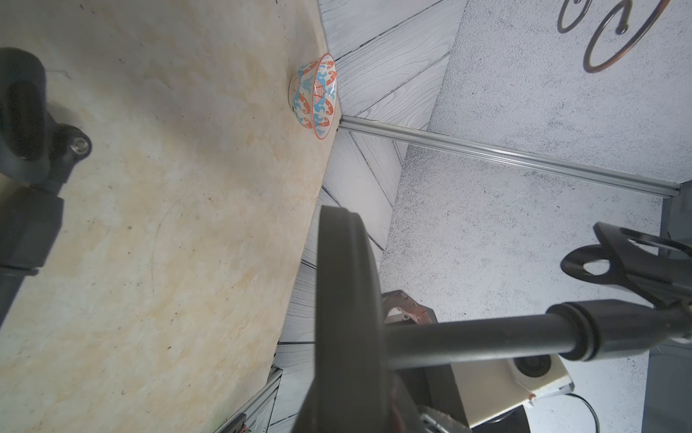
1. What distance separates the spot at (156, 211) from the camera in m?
0.241 m.
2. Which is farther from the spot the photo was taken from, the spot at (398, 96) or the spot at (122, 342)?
The spot at (398, 96).
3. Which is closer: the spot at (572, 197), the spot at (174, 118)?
The spot at (174, 118).
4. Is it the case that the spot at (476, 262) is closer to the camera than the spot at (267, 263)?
No.
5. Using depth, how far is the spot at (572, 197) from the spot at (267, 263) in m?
0.851 m.
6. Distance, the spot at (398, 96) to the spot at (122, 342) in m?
0.685 m.
